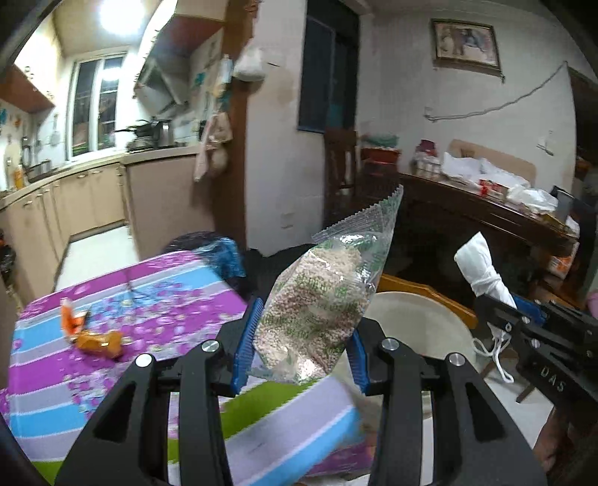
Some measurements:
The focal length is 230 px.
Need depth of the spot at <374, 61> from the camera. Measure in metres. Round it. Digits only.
1.55
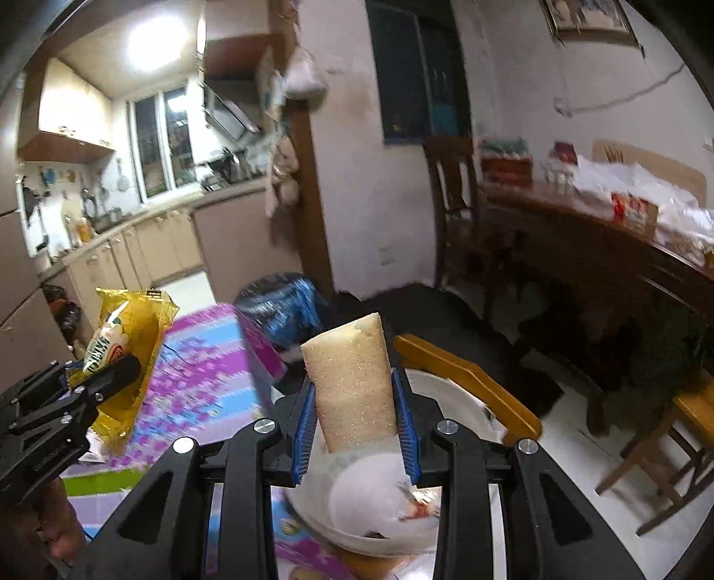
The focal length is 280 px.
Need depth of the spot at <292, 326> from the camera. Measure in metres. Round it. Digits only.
1.10
